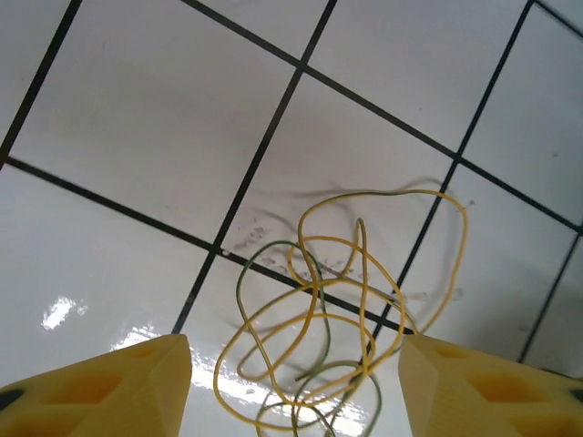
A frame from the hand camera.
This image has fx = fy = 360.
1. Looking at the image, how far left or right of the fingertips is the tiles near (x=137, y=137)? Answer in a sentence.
The side offset from the fingertips to the tiles near (x=137, y=137) works out to 7 centimetres to the left.
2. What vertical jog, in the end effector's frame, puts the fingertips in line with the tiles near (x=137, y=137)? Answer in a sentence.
The gripper's vertical error to the tiles near (x=137, y=137), expressed in its own frame, is 3 centimetres up.
